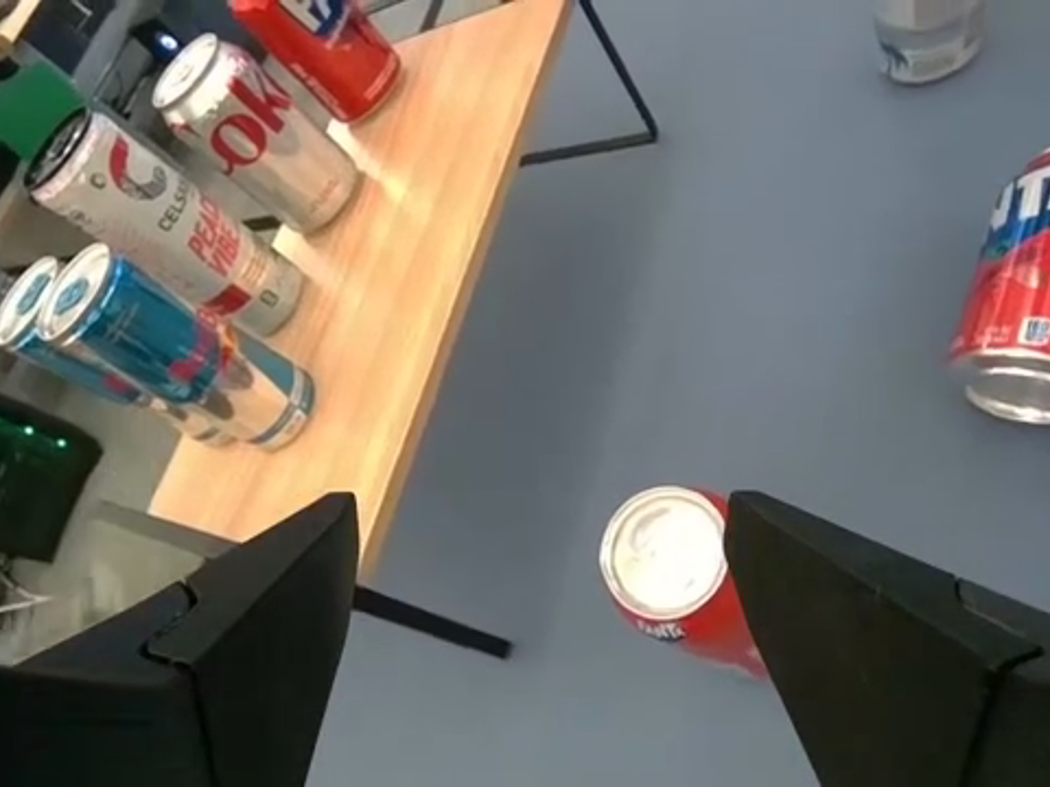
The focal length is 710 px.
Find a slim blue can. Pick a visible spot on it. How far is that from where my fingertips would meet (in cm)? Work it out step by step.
Where the fingertips would meet: pixel (540, 521), depth ~ 11.0 cm
Slim blue can: pixel (189, 357), depth ~ 31.2 cm
Forward = object depth - fingertip depth = 31.2 - 11.0 = 20.2 cm
Right of the fingertips ~ -13.6 cm
Down from the fingertips ~ -3.7 cm
Total distance = sqrt(forward**2 + right**2 + down**2) = sqrt(20.2**2 + (-13.6)**2 + (-3.7)**2) = 24.6 cm
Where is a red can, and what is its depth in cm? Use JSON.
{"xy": [316, 33], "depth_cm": 39.8}
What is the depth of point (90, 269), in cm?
29.0
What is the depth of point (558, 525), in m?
0.44
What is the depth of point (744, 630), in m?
0.27
